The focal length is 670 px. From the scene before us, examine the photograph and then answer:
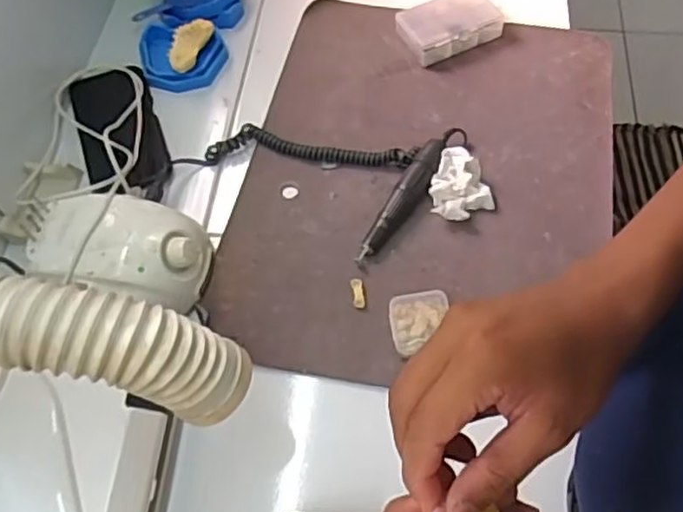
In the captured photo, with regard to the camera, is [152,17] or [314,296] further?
[152,17]

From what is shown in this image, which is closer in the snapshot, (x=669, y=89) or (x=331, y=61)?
(x=331, y=61)

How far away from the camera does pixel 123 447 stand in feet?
1.788

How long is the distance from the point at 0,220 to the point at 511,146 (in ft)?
1.728

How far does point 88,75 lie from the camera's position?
799 mm

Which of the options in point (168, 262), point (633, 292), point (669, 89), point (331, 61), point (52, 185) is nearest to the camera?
point (633, 292)

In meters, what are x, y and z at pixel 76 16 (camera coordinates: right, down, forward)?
(-0.330, -0.306, 0.871)

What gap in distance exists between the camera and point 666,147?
5.247 ft

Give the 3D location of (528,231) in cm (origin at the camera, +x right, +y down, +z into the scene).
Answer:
(19.5, -2.7, 67.3)

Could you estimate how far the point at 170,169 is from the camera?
2.384 feet

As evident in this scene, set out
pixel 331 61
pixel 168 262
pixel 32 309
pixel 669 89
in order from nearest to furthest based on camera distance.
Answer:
1. pixel 32 309
2. pixel 168 262
3. pixel 331 61
4. pixel 669 89

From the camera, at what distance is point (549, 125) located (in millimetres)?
735

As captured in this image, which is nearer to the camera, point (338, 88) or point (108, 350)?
point (108, 350)

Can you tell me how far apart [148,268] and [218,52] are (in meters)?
0.304

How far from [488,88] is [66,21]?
1.762 ft

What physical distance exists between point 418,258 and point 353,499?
0.763 ft

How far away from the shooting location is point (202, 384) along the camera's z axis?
1.585 feet

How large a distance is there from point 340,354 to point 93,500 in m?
0.222

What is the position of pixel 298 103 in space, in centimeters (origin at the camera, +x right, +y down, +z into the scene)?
(-4.7, -17.5, 75.7)

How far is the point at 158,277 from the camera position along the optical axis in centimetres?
62.4

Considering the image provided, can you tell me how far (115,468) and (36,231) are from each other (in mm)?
223

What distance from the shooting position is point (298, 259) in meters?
0.687

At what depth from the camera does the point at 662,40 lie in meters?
1.821
